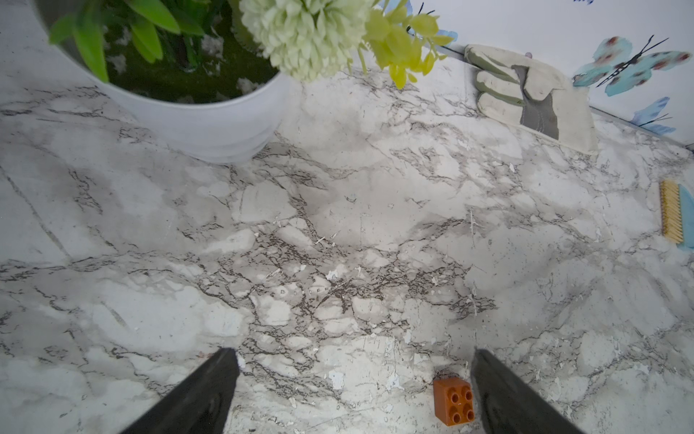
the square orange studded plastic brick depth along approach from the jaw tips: 69 millimeters
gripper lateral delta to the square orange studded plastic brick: right 100 millimeters
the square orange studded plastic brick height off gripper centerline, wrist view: down 171 millimeters
